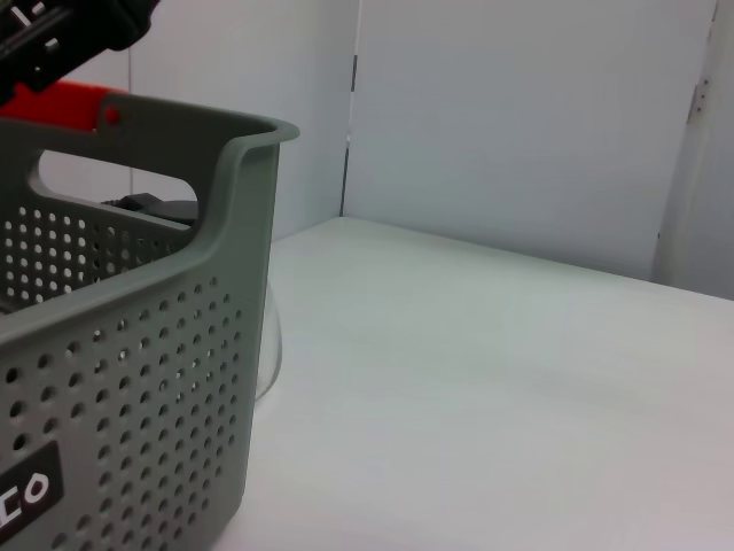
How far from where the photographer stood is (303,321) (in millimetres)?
578

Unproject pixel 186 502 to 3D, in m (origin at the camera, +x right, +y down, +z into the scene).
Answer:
(-0.068, 0.088, 0.279)

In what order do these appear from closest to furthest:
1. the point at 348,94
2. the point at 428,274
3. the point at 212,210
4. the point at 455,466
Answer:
the point at 212,210, the point at 455,466, the point at 428,274, the point at 348,94

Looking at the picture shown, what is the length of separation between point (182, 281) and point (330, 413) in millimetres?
226

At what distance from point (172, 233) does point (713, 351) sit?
0.472 metres

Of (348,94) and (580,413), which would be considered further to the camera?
(348,94)

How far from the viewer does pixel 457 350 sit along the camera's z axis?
55.2 centimetres

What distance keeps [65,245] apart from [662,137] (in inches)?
24.58

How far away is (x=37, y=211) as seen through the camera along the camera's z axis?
390mm

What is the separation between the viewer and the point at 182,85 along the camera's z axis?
1.942 ft

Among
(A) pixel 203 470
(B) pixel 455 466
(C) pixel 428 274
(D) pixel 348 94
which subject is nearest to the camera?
(A) pixel 203 470

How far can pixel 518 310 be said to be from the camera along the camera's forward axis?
650 millimetres

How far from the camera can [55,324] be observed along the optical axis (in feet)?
0.614

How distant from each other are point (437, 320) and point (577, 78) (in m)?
0.348

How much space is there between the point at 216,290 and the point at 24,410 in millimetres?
87

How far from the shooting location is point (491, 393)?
0.490 meters

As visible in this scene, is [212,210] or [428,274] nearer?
[212,210]

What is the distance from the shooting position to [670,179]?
30.03 inches

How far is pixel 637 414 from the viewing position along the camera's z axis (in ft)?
1.576

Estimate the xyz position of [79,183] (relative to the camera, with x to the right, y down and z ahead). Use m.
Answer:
(-0.204, -0.071, 0.516)

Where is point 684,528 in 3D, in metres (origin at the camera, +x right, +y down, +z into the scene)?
(0.171, 0.131, 0.371)

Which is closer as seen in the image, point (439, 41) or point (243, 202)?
point (243, 202)

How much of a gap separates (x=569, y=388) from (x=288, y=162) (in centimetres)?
40.6
